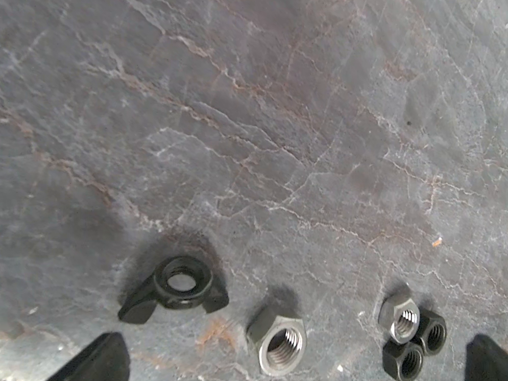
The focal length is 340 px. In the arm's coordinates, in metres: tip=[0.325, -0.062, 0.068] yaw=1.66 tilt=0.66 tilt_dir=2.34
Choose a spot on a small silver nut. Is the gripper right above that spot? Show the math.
Small silver nut: at (276, 331)
Where the gripper would land: (226, 289)
Offset right in the image ≈ 0.019 m
Offset up in the image ≈ -0.019 m
Image right, in the arm's axes = (cos(yaw), sin(yaw)) = (cos(1.66), sin(1.66)) = (-0.089, 0.996)
Image up, in the arm's axes = (-sin(yaw), cos(yaw)) = (-0.996, -0.089)
Move = offset right × image right + offset up × image up = 0.019 × (-0.089, 0.996) + (-0.019) × (-0.996, -0.089) = (0.017, 0.021) m
Goal = tip + move = (0.325, -0.062) + (0.017, 0.021) = (0.342, -0.041) m
Length of the move = √(0.017² + 0.021²) = 0.027 m
Lined up (within 0.02 m)? 0.027 ≥ 0.02, so no
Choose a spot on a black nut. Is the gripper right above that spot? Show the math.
Black nut: at (403, 358)
Where the gripper would land: (226, 289)
Offset right in the image ≈ 0.097 m
Offset up in the image ≈ -0.056 m
Image right, in the arm's axes = (cos(yaw), sin(yaw)) = (cos(1.66), sin(1.66)) = (-0.089, 0.996)
Image up, in the arm's axes = (-sin(yaw), cos(yaw)) = (-0.996, -0.089)
Move = offset right × image right + offset up × image up = 0.097 × (-0.089, 0.996) + (-0.056) × (-0.996, -0.089) = (0.047, 0.102) m
Goal = tip + move = (0.325, -0.062) + (0.047, 0.102) = (0.372, 0.040) m
Length of the move = √(0.047² + 0.102²) = 0.112 m
Lined up (within 0.02 m)? 0.112 ≥ 0.02, so no
